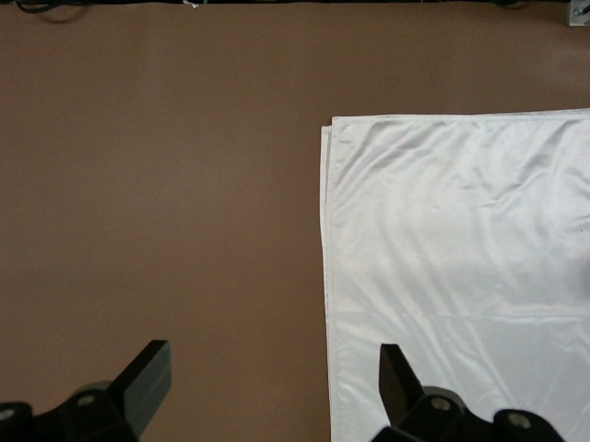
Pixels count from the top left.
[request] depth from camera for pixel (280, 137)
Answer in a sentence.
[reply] The camera sees pixel (280, 137) at a depth of 61.3 cm.
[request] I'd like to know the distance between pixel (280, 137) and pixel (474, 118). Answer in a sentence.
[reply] The vector from pixel (280, 137) to pixel (474, 118) has a length of 32.9 cm.
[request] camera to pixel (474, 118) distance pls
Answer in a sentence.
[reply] Pixel (474, 118) has a depth from the camera of 59.8 cm.
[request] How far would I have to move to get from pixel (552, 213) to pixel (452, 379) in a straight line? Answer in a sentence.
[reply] A straight line from pixel (552, 213) to pixel (452, 379) would be 33.8 cm long.
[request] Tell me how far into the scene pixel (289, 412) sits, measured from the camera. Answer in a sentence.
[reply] In camera coordinates, pixel (289, 412) has a depth of 64.2 cm.
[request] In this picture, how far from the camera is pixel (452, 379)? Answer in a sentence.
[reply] From the look of it, pixel (452, 379) is 63.0 cm from the camera.
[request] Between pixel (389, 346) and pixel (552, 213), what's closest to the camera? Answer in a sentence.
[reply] Out of pixel (389, 346) and pixel (552, 213), closest to the camera is pixel (389, 346).
